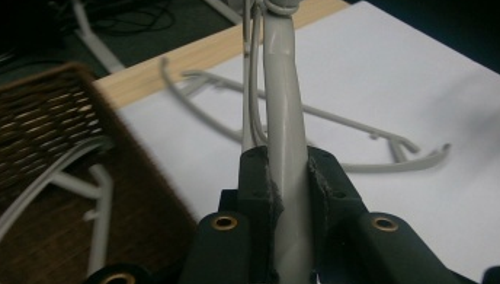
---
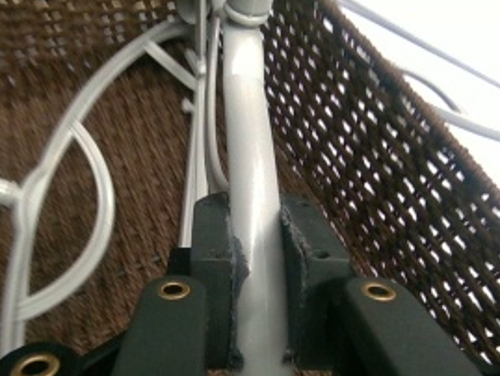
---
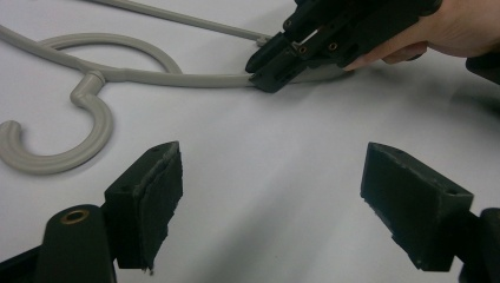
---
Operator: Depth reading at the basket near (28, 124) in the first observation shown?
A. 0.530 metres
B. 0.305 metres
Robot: B
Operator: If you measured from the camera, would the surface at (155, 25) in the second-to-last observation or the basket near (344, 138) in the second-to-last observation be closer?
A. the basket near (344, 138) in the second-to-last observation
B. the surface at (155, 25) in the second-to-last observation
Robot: A
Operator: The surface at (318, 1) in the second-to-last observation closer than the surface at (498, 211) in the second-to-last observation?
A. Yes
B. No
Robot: B
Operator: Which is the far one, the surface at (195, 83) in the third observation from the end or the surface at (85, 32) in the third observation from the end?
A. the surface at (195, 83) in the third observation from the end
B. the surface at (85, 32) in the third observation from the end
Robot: B
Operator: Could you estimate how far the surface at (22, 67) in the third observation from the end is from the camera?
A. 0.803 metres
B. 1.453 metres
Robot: B
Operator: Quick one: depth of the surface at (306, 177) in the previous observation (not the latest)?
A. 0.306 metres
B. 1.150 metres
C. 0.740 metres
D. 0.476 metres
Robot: A
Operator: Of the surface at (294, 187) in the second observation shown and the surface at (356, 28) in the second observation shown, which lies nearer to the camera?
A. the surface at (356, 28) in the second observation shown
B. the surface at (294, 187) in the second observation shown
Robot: A
